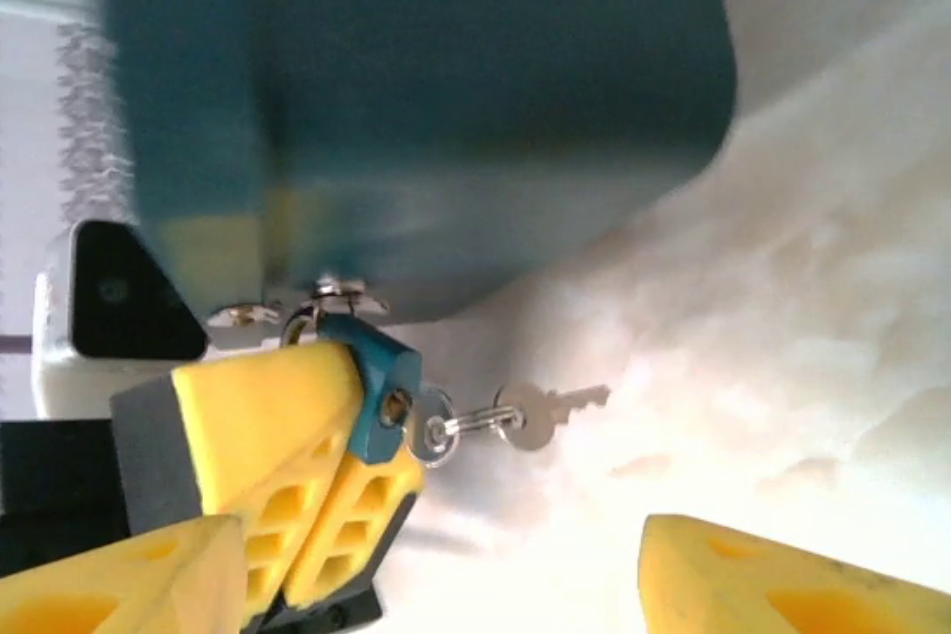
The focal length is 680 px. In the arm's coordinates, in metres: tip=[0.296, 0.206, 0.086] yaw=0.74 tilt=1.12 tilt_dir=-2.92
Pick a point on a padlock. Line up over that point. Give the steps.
Padlock: at (387, 375)
Where the gripper would land: (780, 476)
Offset right in the picture ~ -0.040 m
Offset up in the picture ~ 0.020 m
Picture right, in the arm's axes = (cos(yaw), sin(yaw)) = (cos(0.74), sin(0.74)) = (0.738, 0.674)
Picture up, in the arm's axes = (-sin(yaw), cos(yaw)) = (-0.674, 0.738)
Move = offset right * picture right + offset up * picture up = -0.040 * (0.738, 0.674) + 0.020 * (-0.674, 0.738) = (-0.043, -0.012) m
Goal = tip + move = (0.296, 0.206) + (-0.043, -0.012) = (0.253, 0.194) m
Distance to move = sqrt((-0.043)**2 + (-0.012)**2) = 0.045 m
Lined up before the move (within 0.02 m)? 0.045 >= 0.02, so no
